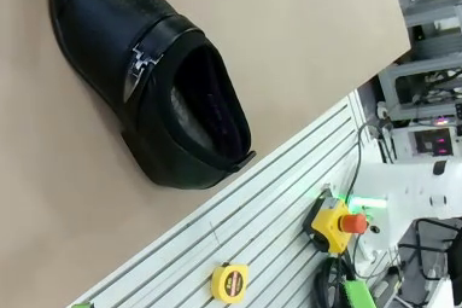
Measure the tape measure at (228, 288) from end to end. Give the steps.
Actual size ≈ 5.7 cm
Opposite edges: (227, 302), (230, 265)
Size in the image = √((230 − 227)² + (302 − 265)²) = 37 px
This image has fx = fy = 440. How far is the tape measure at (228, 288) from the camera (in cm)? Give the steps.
Depth = focal length × actual size / size in the image = 440 × 5.7 / 37 = 67.8 cm
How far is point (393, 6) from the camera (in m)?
0.835
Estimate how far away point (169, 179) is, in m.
0.383
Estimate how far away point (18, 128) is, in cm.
32.5
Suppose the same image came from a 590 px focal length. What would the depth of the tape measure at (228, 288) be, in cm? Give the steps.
Depth = focal length × actual size / size in the image = 590 × 5.7 / 37 = 90.9 cm
